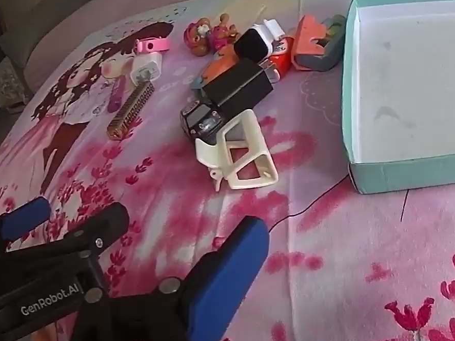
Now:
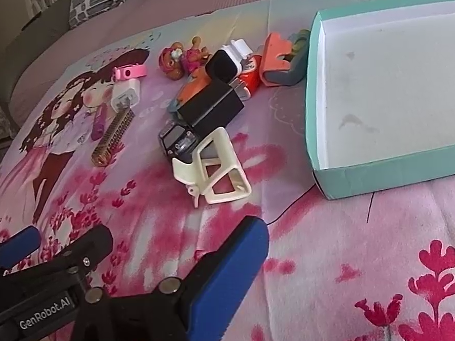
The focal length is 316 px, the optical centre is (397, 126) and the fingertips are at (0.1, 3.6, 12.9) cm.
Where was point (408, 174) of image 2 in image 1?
[448, 174]
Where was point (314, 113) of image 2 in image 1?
[349, 102]
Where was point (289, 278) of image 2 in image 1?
[316, 274]
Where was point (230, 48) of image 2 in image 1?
[262, 28]
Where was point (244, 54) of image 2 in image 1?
[276, 35]
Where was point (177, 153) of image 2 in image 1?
[200, 133]
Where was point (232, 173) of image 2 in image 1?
[259, 159]
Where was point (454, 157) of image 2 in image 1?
out of view
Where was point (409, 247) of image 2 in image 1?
[443, 250]
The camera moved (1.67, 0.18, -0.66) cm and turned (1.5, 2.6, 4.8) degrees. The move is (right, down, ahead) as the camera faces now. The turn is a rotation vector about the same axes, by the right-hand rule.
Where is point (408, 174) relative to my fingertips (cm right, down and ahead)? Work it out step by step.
Same point in image 1: (448, 174)
Lens distortion: small
Corrected for the turn = (448, 174) rotated by (-1.5, -2.6, -4.8) degrees = (438, 178)
Shift in x = 438 − 408 = 30 px
Pixels from centre = 438 − 397 = 41 px
Depth = (focal length × move right − pixels from centre × move ahead) ÷ shift = (316 × 1.67 − 41 × (-0.66)) ÷ 30 = (527.72 − (-27.06)) ÷ 30 = 554.78 ÷ 30 = 18.5 cm
Right of the camera = (x − centre x) × depth ÷ focal length = (408 − 397) × 18.5 ÷ 316 = 0.6 cm
Down from the camera = (y − centre y) × depth ÷ focal length = (174 − 126) × 18.5 ÷ 316 = 2.8 cm
From the fingertips = (right, down, depth) − fingertips = (0.6, 2.8, 18.5) − (0.1, 3.6, 12.9) = (0.5, -0.8, 5.6) cm
Between the fingers? no
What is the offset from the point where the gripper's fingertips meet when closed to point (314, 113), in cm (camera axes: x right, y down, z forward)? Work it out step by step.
Same point in image 1: (349, 102)
Lens distortion: too large to triangulate
Depth by eye ≈ 22.4 cm
Right of the camera = (x − centre x) × depth ÷ focal length = (314 − 397) × 22.4 ÷ 316 = -5.9 cm
Down from the camera = (y − centre y) × depth ÷ focal length = (113 − 126) × 22.4 ÷ 316 = -0.9 cm
From the fingertips = (right, down, depth) − fingertips = (-5.9, -0.9, 22.4) − (0.1, 3.6, 12.9) = (-6.0, -4.5, 9.5) cm
Between the fingers? no
